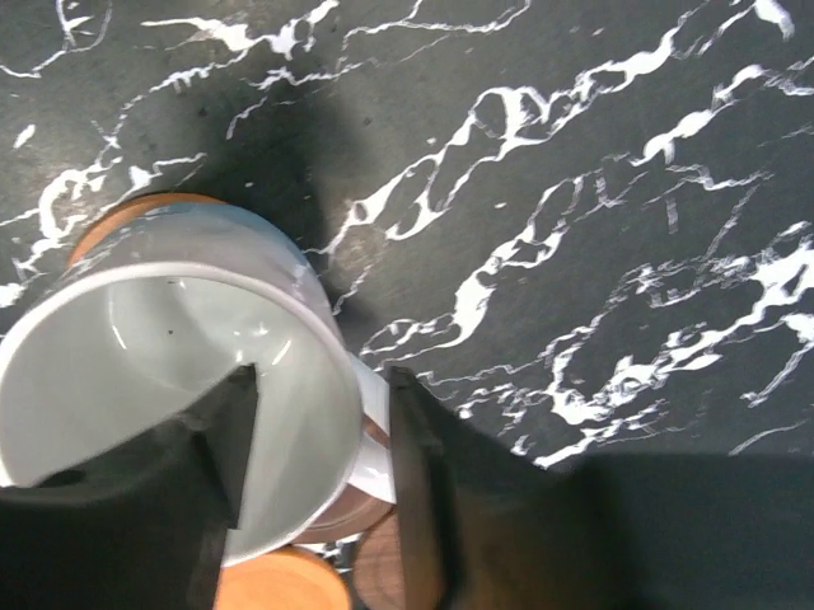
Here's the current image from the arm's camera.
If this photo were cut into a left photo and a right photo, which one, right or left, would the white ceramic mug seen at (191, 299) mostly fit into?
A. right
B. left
B.
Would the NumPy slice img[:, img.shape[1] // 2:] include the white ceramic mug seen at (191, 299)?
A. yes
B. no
B.
